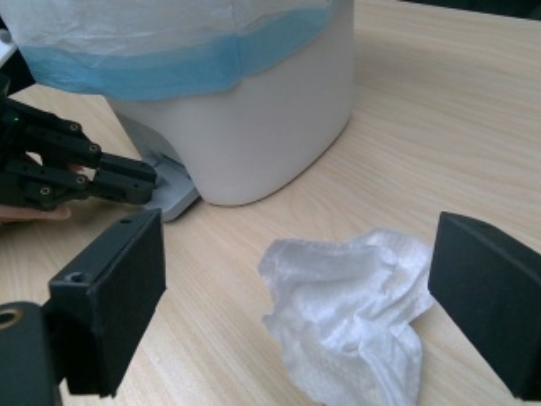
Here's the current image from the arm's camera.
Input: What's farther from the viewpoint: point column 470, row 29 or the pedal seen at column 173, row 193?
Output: point column 470, row 29
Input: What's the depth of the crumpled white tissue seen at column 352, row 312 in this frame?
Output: 17.6cm
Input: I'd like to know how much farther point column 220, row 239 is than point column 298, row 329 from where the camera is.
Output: 8.9cm
